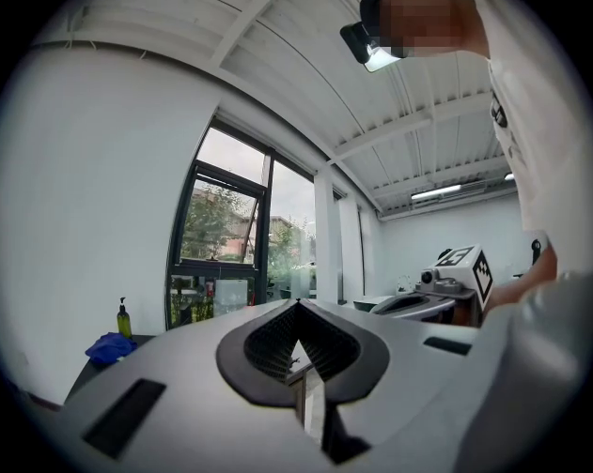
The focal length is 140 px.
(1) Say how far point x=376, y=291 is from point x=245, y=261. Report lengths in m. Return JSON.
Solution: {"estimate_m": 3.23}
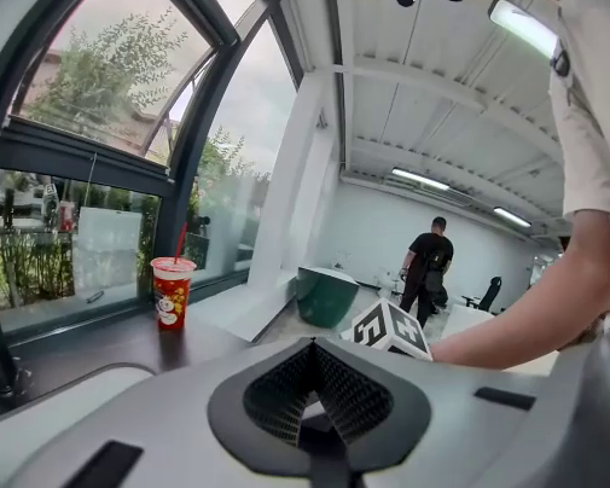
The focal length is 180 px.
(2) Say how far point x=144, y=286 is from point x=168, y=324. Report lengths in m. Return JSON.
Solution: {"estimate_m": 0.69}
